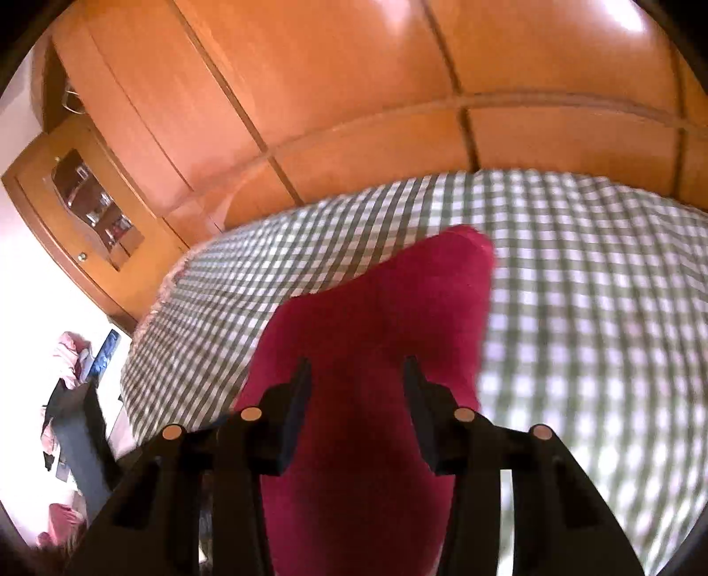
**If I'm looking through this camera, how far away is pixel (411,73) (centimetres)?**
26.8 centimetres

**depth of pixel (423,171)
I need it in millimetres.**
398 millimetres

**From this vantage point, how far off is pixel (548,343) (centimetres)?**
18.4 centimetres

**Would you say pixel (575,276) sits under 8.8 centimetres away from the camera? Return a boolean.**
False

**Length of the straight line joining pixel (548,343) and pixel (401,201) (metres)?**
0.274 metres

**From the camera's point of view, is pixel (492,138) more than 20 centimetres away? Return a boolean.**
True

